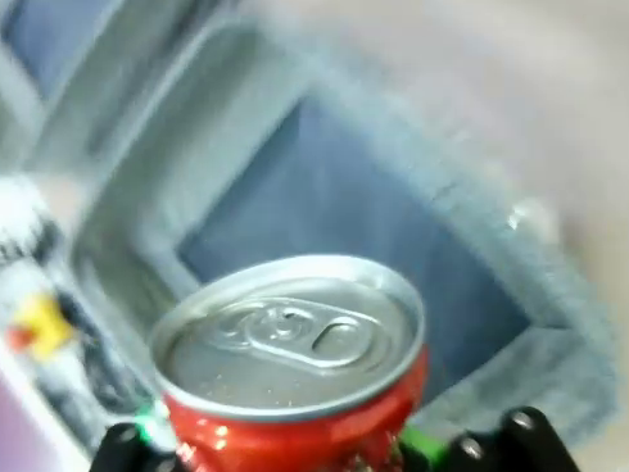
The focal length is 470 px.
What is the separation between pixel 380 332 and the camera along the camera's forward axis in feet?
0.38

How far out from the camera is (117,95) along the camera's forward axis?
0.28 meters

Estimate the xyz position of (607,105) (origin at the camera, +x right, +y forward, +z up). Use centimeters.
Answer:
(17.7, 23.7, 8.2)

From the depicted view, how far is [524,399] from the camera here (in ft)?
0.80

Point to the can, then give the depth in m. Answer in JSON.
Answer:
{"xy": [295, 441], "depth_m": 0.092}

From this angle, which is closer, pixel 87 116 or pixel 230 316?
pixel 230 316

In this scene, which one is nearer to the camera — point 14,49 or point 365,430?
point 365,430

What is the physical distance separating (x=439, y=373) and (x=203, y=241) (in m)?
0.19

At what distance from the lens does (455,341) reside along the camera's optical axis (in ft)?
0.93

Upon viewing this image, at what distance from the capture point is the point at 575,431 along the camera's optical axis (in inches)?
7.71

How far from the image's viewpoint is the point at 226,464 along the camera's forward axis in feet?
0.31

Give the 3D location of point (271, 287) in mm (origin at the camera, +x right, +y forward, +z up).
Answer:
(-13, 135, -15)

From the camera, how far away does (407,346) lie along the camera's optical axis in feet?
0.36

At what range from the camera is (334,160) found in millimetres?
289

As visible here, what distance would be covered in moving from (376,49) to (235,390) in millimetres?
244

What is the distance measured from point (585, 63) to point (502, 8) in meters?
0.06

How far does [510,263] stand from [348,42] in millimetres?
172

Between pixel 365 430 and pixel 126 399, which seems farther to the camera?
pixel 126 399
